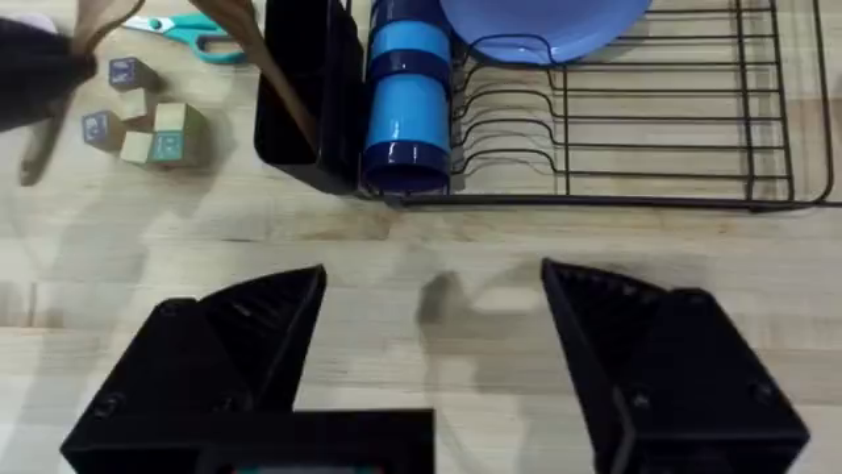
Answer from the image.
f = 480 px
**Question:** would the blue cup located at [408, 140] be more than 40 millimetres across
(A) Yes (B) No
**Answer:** A

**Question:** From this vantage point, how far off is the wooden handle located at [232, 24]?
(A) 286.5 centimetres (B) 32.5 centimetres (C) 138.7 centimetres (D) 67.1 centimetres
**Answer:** B

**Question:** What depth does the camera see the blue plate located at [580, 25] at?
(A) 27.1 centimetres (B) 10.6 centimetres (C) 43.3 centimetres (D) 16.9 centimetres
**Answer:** C

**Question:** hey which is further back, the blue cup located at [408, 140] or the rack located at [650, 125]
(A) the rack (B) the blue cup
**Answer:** A

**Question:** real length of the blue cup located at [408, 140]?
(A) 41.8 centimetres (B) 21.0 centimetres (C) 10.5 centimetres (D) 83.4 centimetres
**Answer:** C

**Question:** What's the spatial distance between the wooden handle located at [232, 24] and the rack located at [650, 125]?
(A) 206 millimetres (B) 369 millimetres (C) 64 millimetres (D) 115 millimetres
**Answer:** B

